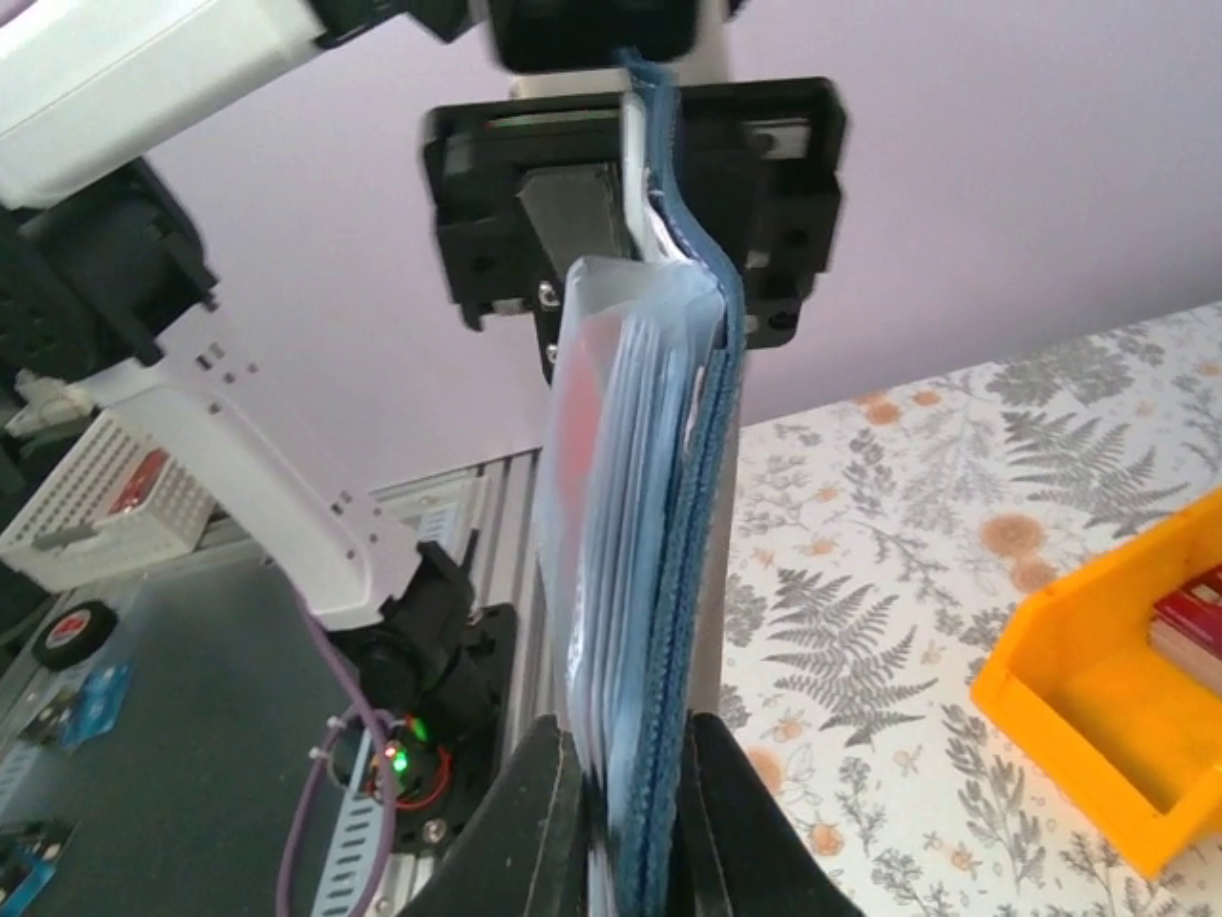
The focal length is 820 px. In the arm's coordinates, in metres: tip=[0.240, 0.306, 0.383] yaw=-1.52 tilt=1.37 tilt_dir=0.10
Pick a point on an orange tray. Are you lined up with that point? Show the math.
Orange tray: at (1167, 765)
Spot straight below the gripper: (638, 757)
Offset right in the picture: about 0.178 m
Offset up in the picture: about 0.190 m
Picture right, in the arm's axes = (cos(yaw), sin(yaw)) = (cos(-1.52), sin(-1.52)) = (0.051, -0.999)
Picture up, in the arm's axes = (-sin(yaw), cos(yaw)) = (0.999, 0.051)
Move = offset right * picture right + offset up * picture up = 0.178 * (0.051, -0.999) + 0.190 * (0.999, 0.051) = (0.199, -0.168) m
Target = tip + move = (0.240, 0.306) + (0.199, -0.168) = (0.439, 0.138) m
Distance to move = sqrt(0.199^2 + (-0.168)^2) = 0.260 m
Lined up (within 0.02 m)? 0.260 >= 0.02, so no
